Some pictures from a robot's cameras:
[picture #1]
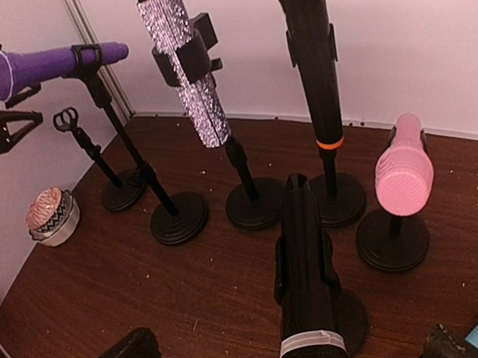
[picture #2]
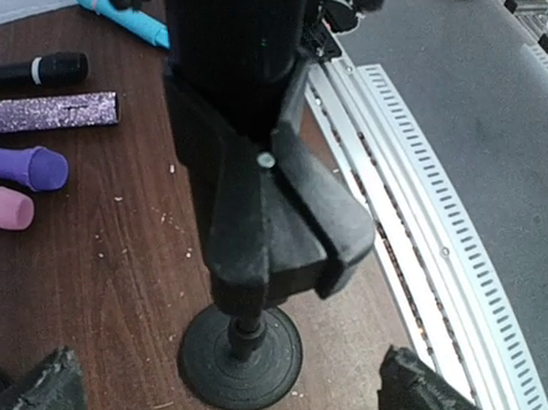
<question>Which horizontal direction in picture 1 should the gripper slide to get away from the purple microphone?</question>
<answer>right</answer>
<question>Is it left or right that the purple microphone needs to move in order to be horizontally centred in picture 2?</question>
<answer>right</answer>
